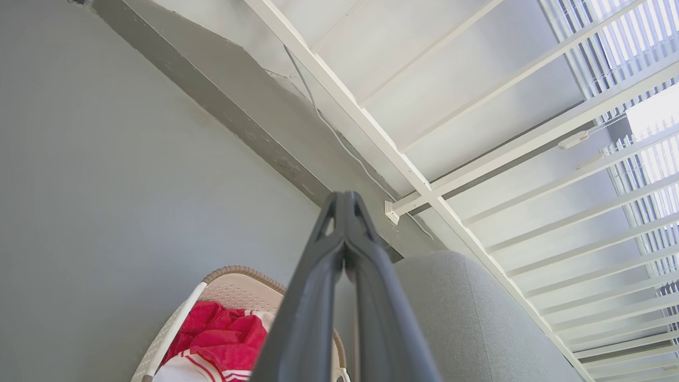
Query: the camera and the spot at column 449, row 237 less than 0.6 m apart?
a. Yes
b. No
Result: b.
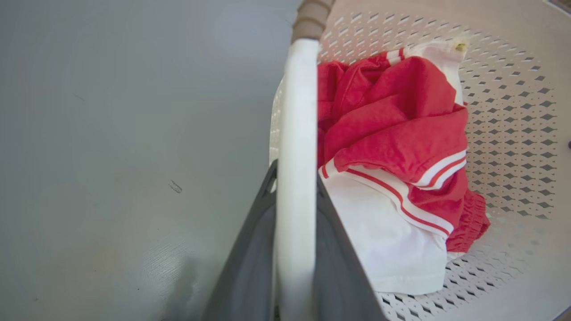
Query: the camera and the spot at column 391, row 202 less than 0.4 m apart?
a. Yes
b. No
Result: a.
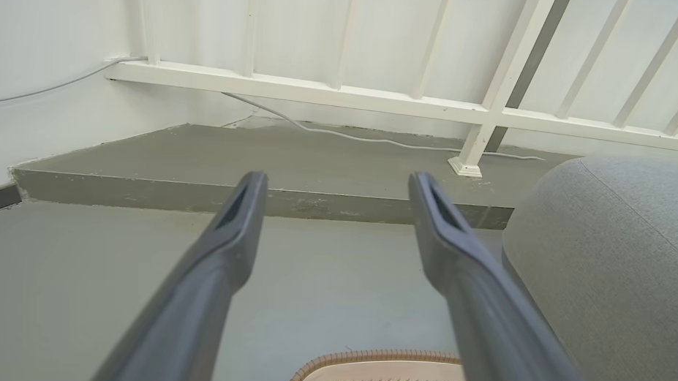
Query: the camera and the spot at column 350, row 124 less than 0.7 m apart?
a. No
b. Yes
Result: a.
